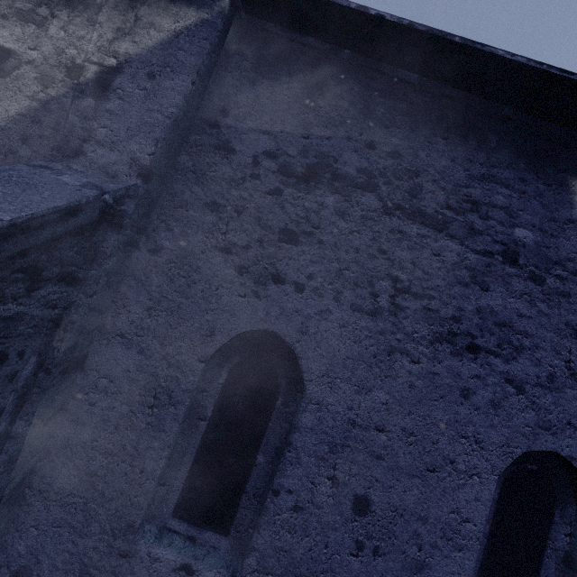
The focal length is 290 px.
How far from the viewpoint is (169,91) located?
269 centimetres

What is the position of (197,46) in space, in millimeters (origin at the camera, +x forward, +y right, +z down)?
(2758, -866, -2314)

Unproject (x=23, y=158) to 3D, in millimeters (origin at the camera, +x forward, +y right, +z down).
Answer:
(2588, -2374, -1169)

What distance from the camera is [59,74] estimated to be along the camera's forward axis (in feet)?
8.86

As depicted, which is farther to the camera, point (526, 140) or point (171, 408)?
point (526, 140)

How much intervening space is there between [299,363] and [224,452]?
3.79ft

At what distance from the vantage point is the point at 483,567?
2.75 m

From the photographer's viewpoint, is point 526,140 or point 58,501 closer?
point 58,501

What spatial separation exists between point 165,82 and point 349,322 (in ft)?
9.38

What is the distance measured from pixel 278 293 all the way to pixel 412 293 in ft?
4.35

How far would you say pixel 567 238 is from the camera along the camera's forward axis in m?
2.94

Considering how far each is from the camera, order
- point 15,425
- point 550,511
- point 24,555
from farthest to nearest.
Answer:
point 550,511
point 24,555
point 15,425

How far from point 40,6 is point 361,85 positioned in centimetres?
325

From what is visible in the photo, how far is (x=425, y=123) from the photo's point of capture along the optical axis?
3.07 meters

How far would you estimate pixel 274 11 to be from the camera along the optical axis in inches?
118

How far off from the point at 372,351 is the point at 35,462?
10.7ft

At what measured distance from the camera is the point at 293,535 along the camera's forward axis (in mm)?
2574

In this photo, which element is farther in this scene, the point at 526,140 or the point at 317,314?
the point at 526,140

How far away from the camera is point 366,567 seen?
2549mm

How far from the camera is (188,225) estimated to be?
290 centimetres

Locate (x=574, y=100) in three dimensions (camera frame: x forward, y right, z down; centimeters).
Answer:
(269, 267, -175)

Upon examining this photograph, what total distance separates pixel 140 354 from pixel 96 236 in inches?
44.6

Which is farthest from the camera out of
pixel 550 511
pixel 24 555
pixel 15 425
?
pixel 550 511
